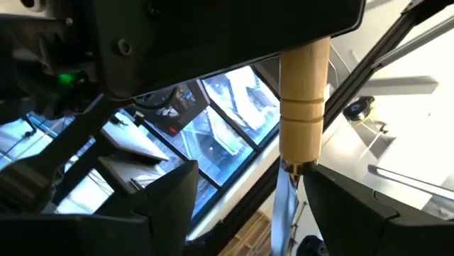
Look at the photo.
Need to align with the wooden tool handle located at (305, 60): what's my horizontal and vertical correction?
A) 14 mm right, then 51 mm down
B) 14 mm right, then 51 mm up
B) 14 mm right, then 51 mm up

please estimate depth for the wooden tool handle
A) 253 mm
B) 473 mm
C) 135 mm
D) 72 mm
D) 72 mm

